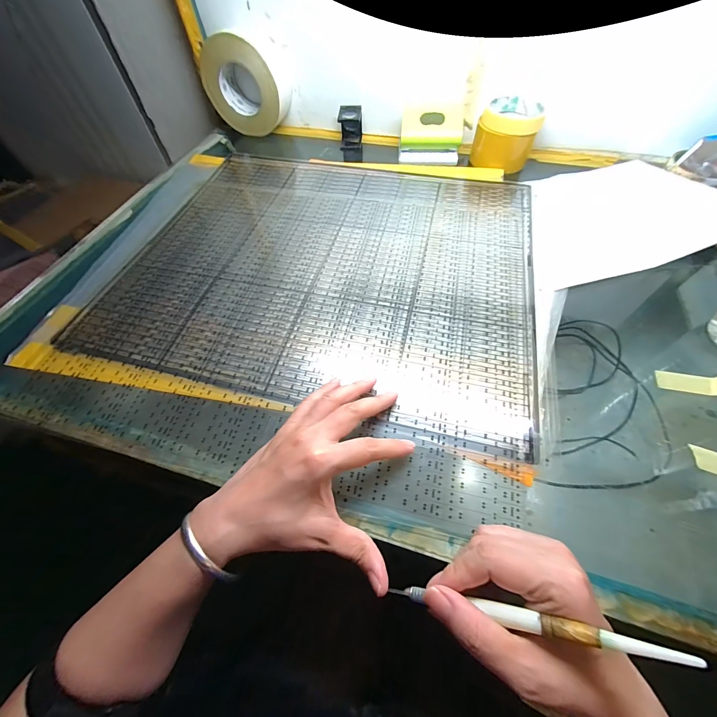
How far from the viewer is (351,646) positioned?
35.5cm

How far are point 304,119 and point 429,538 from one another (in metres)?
0.730

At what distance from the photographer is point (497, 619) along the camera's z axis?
174 mm

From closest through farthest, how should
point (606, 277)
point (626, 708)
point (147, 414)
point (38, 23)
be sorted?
point (626, 708) → point (147, 414) → point (606, 277) → point (38, 23)

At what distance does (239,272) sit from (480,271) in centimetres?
30.1

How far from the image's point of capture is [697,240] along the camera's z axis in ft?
1.274

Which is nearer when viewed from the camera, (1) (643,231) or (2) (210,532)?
(2) (210,532)

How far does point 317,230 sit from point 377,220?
0.087m

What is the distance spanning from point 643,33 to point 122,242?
0.805 m

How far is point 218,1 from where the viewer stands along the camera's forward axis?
1.667ft

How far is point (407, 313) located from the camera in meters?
0.349

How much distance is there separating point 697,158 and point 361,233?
0.504 meters

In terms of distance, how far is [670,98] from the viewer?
0.469 meters

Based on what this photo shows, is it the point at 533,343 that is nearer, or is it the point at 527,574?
the point at 527,574

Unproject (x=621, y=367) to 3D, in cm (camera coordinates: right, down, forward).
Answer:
(40.4, 1.4, 47.9)

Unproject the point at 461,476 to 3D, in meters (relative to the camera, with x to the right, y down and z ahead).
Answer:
(0.084, 0.096, 0.254)

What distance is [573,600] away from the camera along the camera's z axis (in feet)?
0.528

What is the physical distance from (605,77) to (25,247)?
1.285 meters

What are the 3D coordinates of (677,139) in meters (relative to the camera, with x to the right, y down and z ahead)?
(0.501, -0.345, 0.490)

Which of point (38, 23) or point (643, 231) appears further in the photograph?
point (38, 23)

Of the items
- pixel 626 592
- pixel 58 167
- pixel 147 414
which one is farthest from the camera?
pixel 58 167

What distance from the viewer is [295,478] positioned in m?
0.213

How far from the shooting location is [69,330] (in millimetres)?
358
